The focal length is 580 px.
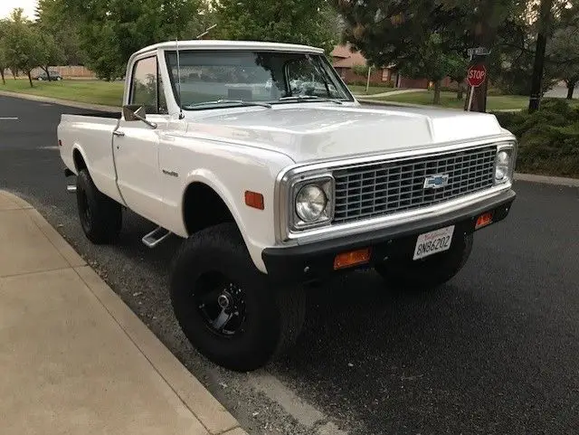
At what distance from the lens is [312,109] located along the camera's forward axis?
397cm

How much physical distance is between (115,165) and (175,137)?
1205mm

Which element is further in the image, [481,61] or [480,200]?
[481,61]

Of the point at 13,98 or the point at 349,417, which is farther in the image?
the point at 13,98

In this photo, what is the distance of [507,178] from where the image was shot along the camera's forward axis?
12.9 feet

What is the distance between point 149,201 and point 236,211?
1311 millimetres

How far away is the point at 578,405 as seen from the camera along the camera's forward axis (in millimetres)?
3043

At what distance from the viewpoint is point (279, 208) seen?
270 cm

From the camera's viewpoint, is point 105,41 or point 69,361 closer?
point 69,361

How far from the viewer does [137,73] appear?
4.68m

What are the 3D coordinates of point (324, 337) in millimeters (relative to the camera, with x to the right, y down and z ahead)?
(231, 799, 3824)

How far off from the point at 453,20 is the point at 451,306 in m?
10.1

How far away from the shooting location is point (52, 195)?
805 centimetres

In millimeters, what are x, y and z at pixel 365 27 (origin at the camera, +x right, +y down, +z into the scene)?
(1780, -4425, 13406)

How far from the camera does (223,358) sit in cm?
336

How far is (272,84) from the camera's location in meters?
4.34

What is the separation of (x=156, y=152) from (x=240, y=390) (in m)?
1.68

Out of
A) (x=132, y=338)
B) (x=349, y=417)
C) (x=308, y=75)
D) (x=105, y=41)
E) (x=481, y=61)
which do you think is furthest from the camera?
(x=105, y=41)

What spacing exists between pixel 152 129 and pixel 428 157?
6.34ft

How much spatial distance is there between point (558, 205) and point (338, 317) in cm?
501

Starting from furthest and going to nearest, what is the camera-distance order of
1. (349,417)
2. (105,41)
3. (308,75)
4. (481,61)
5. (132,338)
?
1. (105,41)
2. (481,61)
3. (308,75)
4. (132,338)
5. (349,417)

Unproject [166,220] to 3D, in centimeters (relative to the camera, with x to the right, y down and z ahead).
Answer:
(-83, 2, 390)

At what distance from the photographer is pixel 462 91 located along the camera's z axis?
139ft
